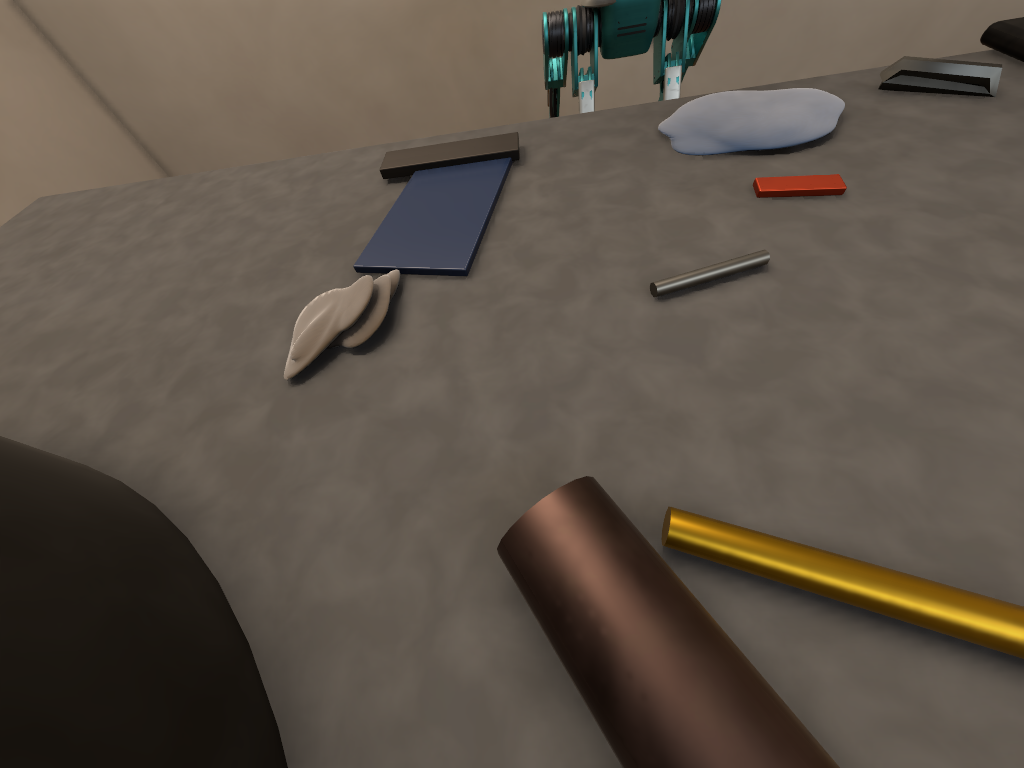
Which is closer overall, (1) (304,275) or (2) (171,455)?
(2) (171,455)

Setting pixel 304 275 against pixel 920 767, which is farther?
pixel 304 275

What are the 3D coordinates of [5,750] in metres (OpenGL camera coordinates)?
(-0.171, -0.124, -0.124)

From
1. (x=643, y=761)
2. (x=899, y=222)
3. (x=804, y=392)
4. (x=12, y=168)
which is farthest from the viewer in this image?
(x=12, y=168)

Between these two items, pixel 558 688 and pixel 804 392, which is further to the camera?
pixel 804 392

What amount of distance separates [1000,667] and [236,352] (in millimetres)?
636

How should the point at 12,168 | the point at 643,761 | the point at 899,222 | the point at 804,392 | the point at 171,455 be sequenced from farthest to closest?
1. the point at 12,168
2. the point at 899,222
3. the point at 171,455
4. the point at 804,392
5. the point at 643,761

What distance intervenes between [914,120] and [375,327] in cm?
74.6

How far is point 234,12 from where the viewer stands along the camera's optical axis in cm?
126.7

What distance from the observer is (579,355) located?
1.132 ft

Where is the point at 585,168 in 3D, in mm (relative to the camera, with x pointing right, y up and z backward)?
(107, 313, -531)

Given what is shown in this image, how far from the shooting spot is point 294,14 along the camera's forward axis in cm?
127.1

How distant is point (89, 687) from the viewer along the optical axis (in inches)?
6.12

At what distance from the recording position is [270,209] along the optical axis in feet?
1.936

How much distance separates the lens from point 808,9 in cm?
126.5

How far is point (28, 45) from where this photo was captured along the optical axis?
1271mm

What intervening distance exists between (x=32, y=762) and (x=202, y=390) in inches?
12.92

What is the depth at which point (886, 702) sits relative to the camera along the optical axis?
192 millimetres

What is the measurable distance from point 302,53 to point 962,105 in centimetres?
184.0

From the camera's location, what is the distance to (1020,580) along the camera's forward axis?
0.213 meters

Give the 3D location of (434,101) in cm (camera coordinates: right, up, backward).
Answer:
(-31.4, 114.3, -148.1)

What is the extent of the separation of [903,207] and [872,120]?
0.209 meters

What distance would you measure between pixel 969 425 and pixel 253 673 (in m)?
0.519
